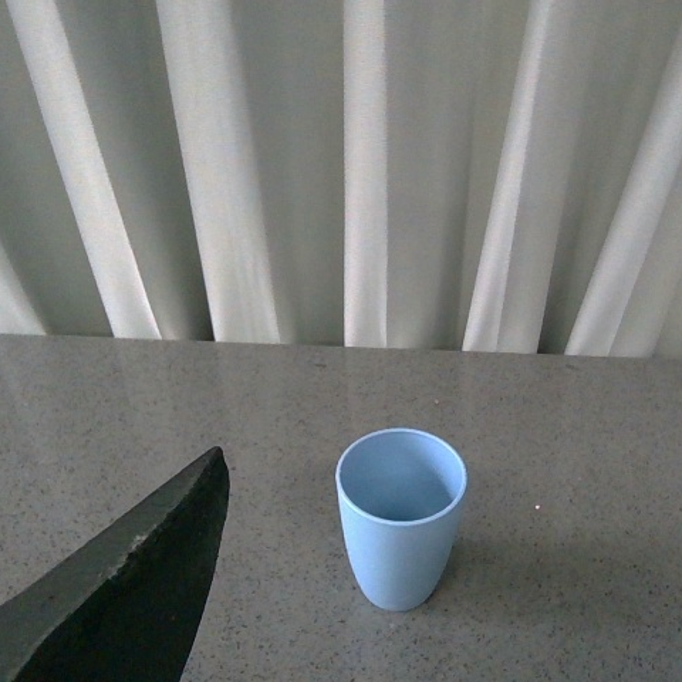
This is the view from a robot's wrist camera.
1. With 0.1 metres more along my pointing direction, would I still be short of the blue cup?
A. Yes
B. No
A
2. Need the vertical delta between the gripper's pointing axis and the blue cup in end-effector coordinates.
A. down 0.203 metres
B. up 0.203 metres
A
3. sideways offset the blue cup vs gripper
Answer in m.
Left 0.011 metres
